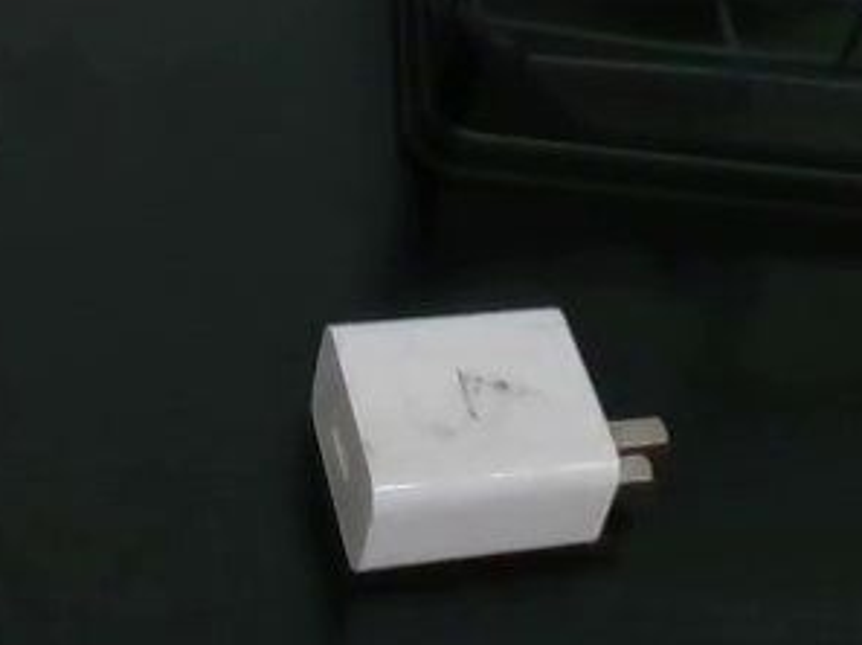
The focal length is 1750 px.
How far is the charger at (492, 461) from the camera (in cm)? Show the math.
Physical size ~ 5.1 cm
Edge pixels: (476, 314), (503, 556)
Apparent size = sqrt((503 - 476)**2 + (556 - 314)**2) = 244 px
Distance from the camera = focal length * physical size / apparent size = 1750 * 5.1 / 244 = 36.6 cm
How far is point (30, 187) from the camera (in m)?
0.429
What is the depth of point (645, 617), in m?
0.364
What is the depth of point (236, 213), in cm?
43.5
